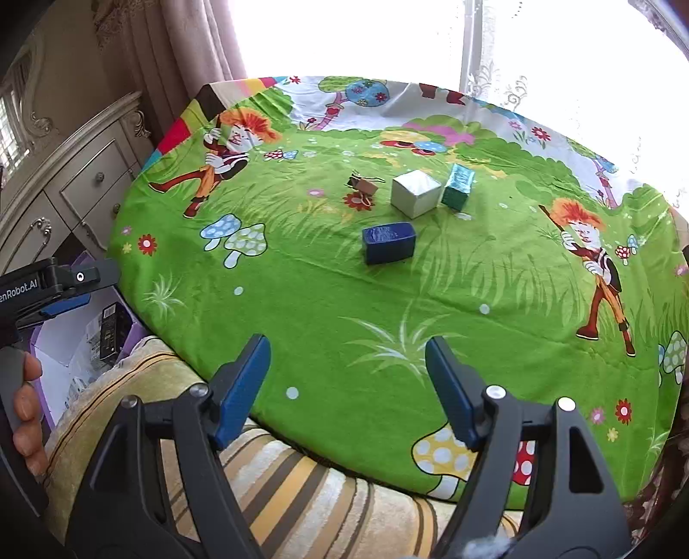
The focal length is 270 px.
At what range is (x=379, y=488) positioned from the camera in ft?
0.436

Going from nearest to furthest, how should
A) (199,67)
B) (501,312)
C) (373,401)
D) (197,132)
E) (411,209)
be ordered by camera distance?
(373,401)
(501,312)
(411,209)
(197,132)
(199,67)

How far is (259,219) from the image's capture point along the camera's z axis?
30.7cm

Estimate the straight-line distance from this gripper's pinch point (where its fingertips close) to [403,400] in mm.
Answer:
88

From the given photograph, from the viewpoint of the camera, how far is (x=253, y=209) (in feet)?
1.042

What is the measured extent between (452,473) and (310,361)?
143 millimetres

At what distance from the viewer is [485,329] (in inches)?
8.08

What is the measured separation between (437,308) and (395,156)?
26.7 centimetres

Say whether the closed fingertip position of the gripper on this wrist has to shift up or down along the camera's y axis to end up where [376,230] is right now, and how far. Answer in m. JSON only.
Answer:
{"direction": "up", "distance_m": 0.070}

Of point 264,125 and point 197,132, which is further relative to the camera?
point 264,125

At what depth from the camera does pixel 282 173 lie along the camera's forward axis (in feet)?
1.214

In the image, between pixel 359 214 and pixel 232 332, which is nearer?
pixel 232 332

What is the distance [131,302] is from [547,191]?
61.6cm

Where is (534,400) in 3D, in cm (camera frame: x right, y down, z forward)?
(15.4, 11.1, 15.9)

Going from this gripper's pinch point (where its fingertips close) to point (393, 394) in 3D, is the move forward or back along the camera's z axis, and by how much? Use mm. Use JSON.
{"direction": "forward", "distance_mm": 51}

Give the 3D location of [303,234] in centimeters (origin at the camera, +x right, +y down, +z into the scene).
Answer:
(-4.9, -3.6, 28.5)

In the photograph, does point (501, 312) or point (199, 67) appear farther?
point (199, 67)

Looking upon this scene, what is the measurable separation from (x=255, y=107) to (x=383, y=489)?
606 mm

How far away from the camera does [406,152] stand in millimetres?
393

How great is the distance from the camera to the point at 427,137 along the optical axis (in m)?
0.433

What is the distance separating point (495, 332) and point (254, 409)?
0.691 feet

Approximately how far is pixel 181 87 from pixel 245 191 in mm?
450

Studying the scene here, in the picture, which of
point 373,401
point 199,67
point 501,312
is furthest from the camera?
point 199,67

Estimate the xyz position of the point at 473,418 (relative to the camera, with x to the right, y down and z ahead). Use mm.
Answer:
(37, 45, 63)

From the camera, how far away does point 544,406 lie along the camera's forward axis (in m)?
0.062

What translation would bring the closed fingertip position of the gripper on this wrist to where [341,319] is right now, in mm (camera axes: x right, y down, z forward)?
(-7, 8, 92)

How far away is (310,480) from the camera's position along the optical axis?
0.122 meters
